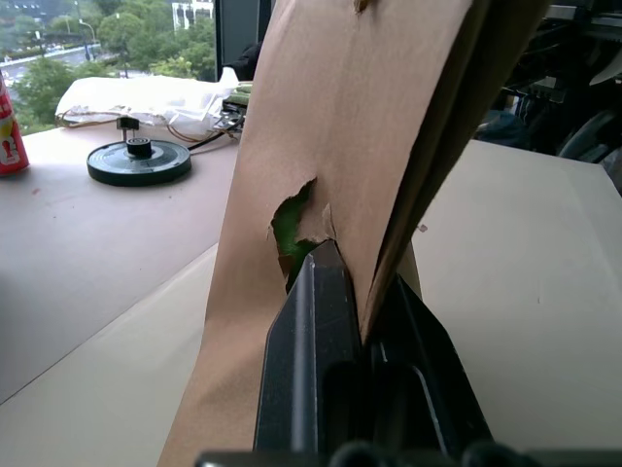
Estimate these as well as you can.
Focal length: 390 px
[INFO] range to the paper bag at [361, 145]: 3.3 in
[INFO] depth diff pixel [160, 279] - pixel [328, 89]: 7.5 in
[INFO] foreground pick, pixel [151, 316] vs pixel [109, 181]: pixel [151, 316]
[INFO] direct distance pixel [151, 316]–the paper bag at [361, 145]: 9.0 in
[INFO] distant one of pixel [535, 294], pixel [62, 109]: pixel [62, 109]
[INFO] pixel [330, 275] depth (from camera): 2.8 in
[INFO] pixel [330, 275]–pixel [535, 294] distance: 12.5 in
